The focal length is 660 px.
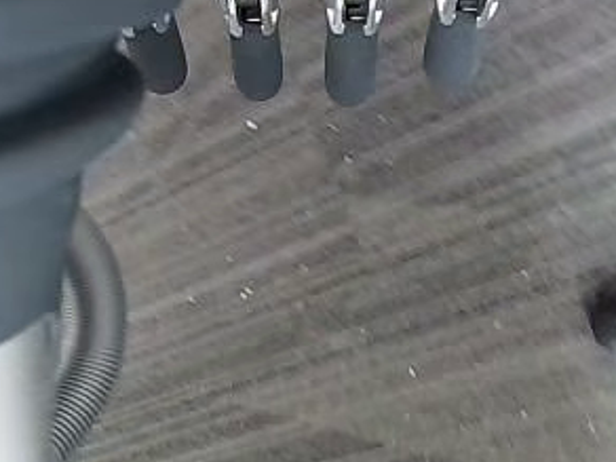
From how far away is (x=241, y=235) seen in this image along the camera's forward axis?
2.157 ft

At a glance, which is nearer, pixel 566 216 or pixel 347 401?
pixel 566 216

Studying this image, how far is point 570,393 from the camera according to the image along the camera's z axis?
56.1 centimetres

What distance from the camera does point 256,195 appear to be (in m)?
0.647

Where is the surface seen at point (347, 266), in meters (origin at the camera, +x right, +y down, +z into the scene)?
(0.036, 0.033, 0.619)

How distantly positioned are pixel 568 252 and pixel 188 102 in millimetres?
381

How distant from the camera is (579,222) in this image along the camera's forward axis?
543mm

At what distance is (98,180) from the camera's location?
71.9 centimetres

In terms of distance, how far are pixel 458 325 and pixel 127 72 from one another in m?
0.551

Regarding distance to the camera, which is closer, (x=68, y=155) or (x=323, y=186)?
(x=68, y=155)

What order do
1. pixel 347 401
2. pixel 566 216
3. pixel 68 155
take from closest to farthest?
pixel 68 155 < pixel 566 216 < pixel 347 401

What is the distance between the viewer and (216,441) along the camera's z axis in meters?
0.692

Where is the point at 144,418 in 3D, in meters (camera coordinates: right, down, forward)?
(-0.174, 0.198, 0.722)

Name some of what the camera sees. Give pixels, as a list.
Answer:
- grey floor (536,336)

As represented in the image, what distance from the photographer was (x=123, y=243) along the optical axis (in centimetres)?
71.2

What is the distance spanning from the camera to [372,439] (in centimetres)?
62.9

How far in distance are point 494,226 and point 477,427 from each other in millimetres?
173

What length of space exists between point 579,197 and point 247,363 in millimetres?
344
